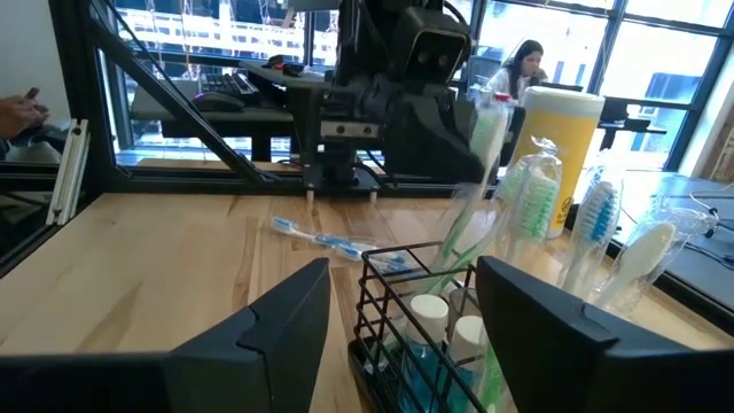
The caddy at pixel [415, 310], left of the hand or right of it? For the caddy at pixel [415, 310], it's right.
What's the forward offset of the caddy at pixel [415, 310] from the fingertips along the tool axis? I'd say 8cm.
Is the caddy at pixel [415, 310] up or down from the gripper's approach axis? Shift down.
